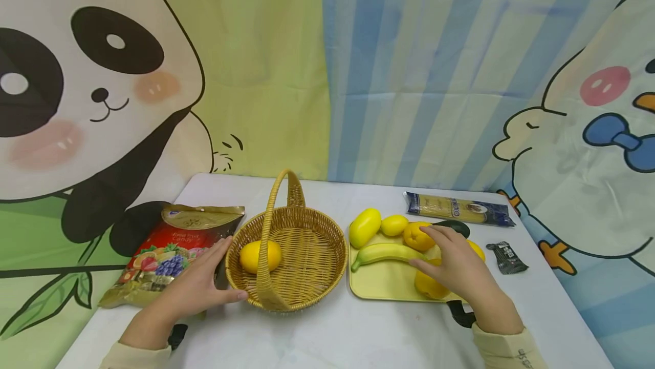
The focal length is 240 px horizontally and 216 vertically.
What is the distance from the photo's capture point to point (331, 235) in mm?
592

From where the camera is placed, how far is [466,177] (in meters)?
0.731

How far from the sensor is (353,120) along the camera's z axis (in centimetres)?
57.9

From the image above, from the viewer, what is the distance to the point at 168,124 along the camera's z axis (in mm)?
597

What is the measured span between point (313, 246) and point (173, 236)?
32.6 centimetres

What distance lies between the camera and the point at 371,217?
0.616 meters

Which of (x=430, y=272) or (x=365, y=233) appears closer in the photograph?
(x=430, y=272)

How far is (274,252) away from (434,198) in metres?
0.488

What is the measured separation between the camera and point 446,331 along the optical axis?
1.579ft

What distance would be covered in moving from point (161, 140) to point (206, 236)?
286 millimetres

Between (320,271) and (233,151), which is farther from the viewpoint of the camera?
(233,151)

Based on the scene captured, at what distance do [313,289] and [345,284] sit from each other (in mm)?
73

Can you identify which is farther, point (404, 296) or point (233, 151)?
point (233, 151)

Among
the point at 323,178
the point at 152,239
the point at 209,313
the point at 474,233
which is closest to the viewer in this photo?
the point at 209,313

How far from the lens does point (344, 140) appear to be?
0.618 m

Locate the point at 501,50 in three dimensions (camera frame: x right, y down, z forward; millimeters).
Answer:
(360, -312, 502)

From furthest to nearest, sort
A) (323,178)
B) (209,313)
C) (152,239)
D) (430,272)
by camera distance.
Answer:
(323,178) > (152,239) > (209,313) > (430,272)

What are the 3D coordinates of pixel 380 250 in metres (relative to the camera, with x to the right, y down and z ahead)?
(0.120, 0.170, 0.566)

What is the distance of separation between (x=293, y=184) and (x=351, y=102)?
24.2 cm

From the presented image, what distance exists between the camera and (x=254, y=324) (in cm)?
47.3

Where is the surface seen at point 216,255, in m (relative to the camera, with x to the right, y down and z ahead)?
(-0.219, 0.151, 0.461)

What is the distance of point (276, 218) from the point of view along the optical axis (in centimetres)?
60.7

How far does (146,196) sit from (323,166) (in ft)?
1.499
